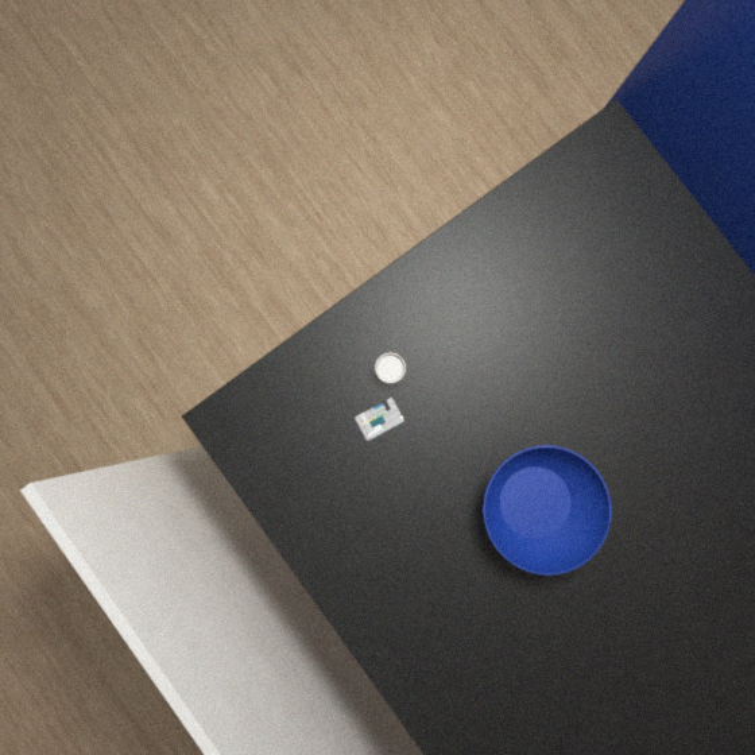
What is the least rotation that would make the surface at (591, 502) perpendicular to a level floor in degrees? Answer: 32°.
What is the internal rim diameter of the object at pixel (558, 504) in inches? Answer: 9.2 in.
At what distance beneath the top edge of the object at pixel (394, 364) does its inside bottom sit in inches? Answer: 0.6 in.
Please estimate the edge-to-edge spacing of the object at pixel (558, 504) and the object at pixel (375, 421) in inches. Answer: 8.1 in.
